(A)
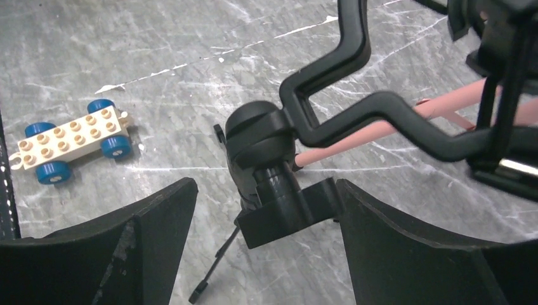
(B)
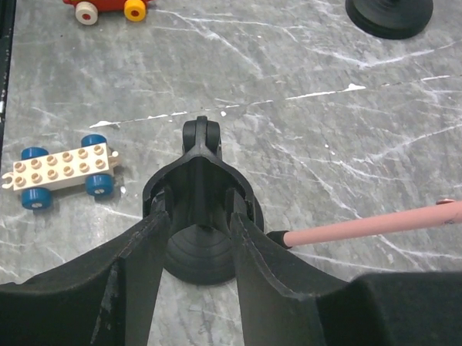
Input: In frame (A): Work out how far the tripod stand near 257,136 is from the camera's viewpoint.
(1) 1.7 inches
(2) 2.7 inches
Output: (2) 2.7 inches
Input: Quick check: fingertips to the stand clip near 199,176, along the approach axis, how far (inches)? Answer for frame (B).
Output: 0.9 inches.
